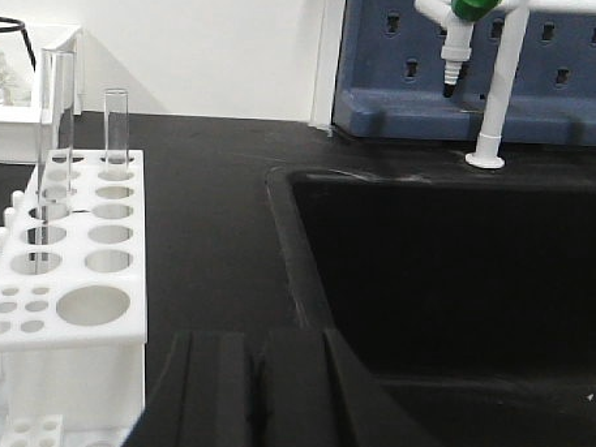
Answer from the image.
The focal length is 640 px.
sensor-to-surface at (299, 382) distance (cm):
10
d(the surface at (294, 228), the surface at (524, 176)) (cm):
33
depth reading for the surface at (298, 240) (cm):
57
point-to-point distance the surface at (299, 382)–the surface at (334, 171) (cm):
64
